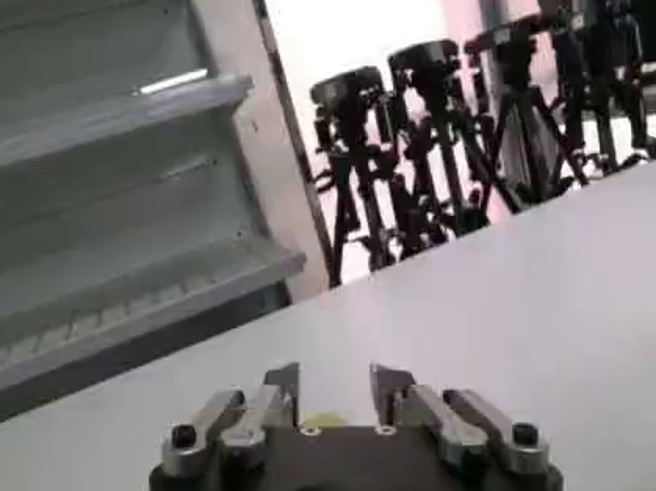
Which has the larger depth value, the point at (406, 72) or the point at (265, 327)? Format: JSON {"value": "point at (406, 72)"}
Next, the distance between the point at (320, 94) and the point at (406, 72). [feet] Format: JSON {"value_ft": 0.8}
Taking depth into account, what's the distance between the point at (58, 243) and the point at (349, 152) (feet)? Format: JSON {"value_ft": 2.4}
